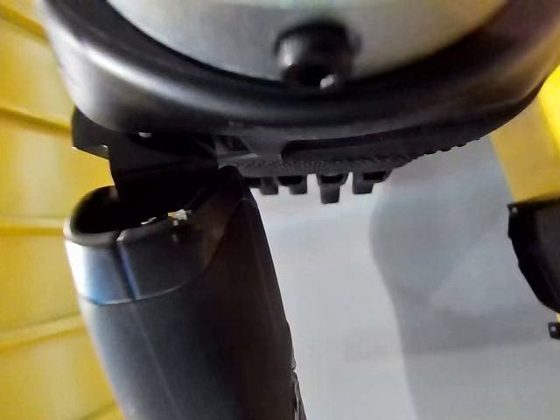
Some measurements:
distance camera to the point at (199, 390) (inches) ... 3.4
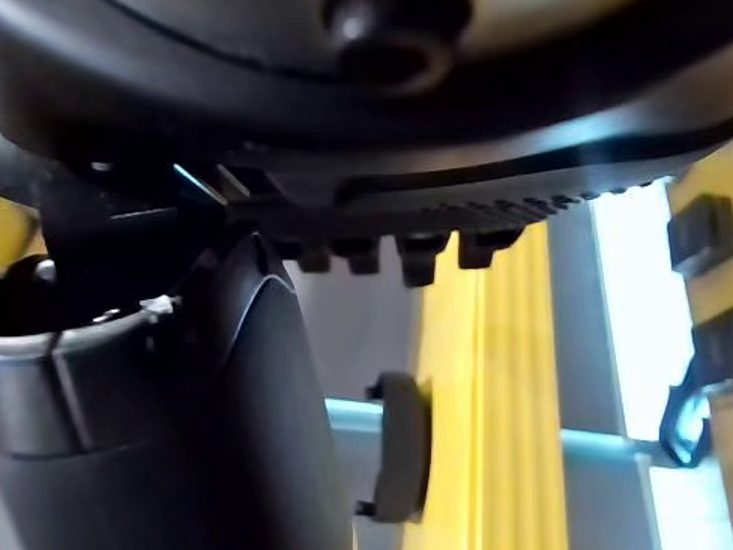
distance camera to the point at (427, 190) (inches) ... 2.9
